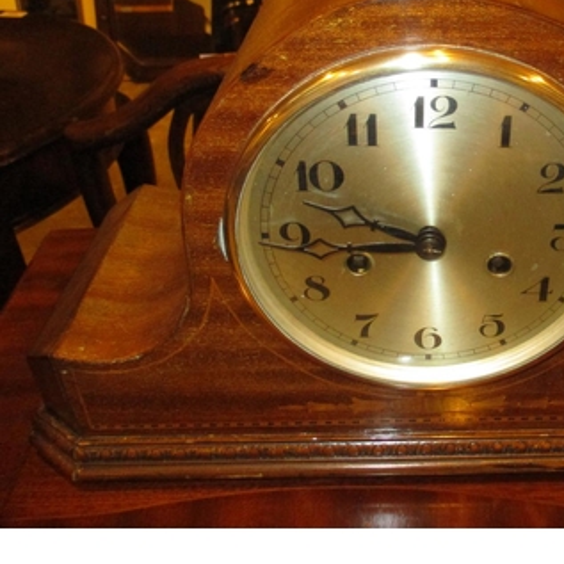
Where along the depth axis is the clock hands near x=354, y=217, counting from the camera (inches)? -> It's 24.7 inches away.
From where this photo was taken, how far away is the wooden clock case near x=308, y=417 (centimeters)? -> Somewhere near 67.3 centimeters.
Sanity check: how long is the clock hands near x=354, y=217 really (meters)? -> It measures roughly 0.084 meters.
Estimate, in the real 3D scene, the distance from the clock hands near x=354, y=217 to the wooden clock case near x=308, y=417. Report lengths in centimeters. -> ~11.1 centimeters
